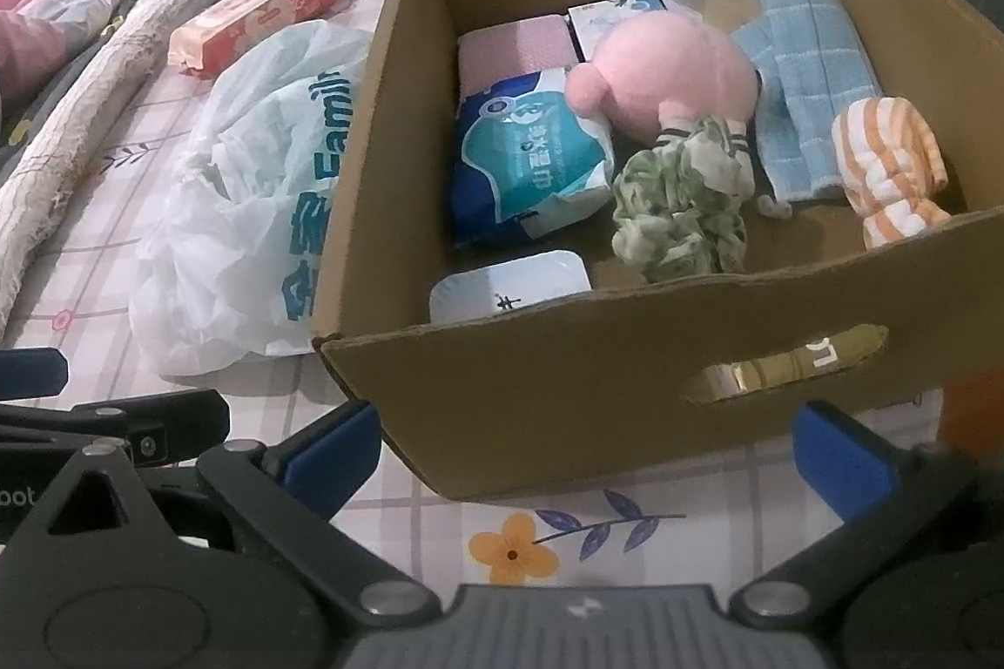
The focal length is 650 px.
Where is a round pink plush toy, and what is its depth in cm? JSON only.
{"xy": [660, 71], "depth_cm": 33.4}
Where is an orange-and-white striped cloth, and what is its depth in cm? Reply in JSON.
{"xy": [887, 150], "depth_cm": 27.9}
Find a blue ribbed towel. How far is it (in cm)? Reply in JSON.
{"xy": [805, 48], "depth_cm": 35.2}
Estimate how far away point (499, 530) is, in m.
0.25
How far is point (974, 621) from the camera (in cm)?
4.9
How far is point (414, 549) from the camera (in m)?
0.25
